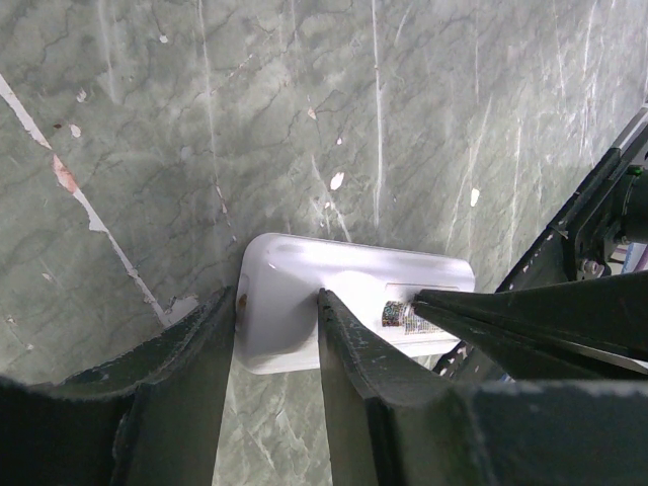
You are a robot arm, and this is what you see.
Distance, the white remote control located at column 360, row 289 to the green table located at column 16, row 152? Reply in plain English.
Answer: The segment joining the white remote control located at column 360, row 289 and the green table located at column 16, row 152 has a length of 11.6 centimeters.
Distance, the spot at column 637, row 188 to the spot at column 583, row 237? Reply in plain English.
Answer: The segment joining the spot at column 637, row 188 and the spot at column 583, row 237 has a length of 7.4 centimeters.
Distance, the spot at column 281, row 439 to the spot at column 375, row 201? Reply in plain English.
Answer: The segment joining the spot at column 281, row 439 and the spot at column 375, row 201 has a length of 10.9 centimeters.
Distance, the spot at column 233, row 131 to the spot at column 33, row 316? Reply in plain English.
Answer: The segment joining the spot at column 233, row 131 and the spot at column 33, row 316 has a length of 8.0 centimeters.
Quick one: the white remote control located at column 360, row 289 or the green table located at column 16, row 152, which is farther out from the camera? Reply in plain English.
Answer: Checking the green table located at column 16, row 152 against the white remote control located at column 360, row 289, the farther from the camera turns out to be the white remote control.
Identify the one closer to the camera: the spot at column 423, row 245 or the spot at column 33, row 316. Reply in plain English.
Answer: Looking at the spot at column 423, row 245 and the spot at column 33, row 316, the camera sits closer to the spot at column 33, row 316.
Is the distance from the camera to the spot at column 281, row 439 smaller than the distance from the camera to the spot at column 637, row 188?
Answer: Yes
Which is the far one, the spot at column 233, row 131 or the spot at column 583, row 237? Reply in plain English.
Answer: Between the spot at column 233, row 131 and the spot at column 583, row 237, the greater distance from the camera belongs to the spot at column 583, row 237.
